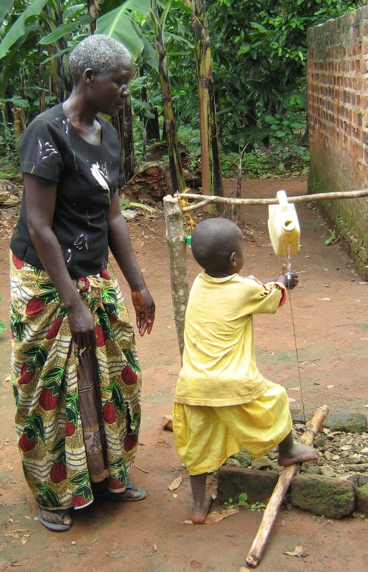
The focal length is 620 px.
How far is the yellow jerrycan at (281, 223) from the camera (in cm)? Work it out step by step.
Endpoints: (278, 191), (291, 255)
Physical span ~ 26.1 cm
Span in the image = sqrt((291 - 278)**2 + (255 - 191)**2) = 65 px
Depth = focal length * physical span / span in the image = 620 * 26.1 / 65 = 249.0 cm
